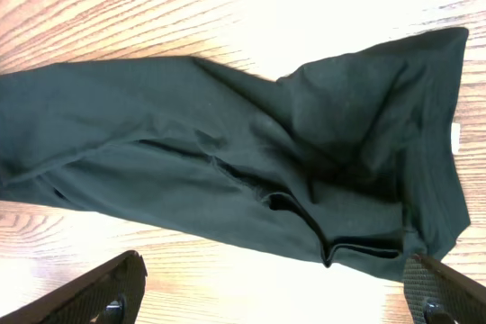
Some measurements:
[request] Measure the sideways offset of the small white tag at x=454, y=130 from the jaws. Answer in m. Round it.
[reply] 0.15 m to the right
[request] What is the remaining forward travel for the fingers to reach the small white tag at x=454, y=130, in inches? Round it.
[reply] 6 in
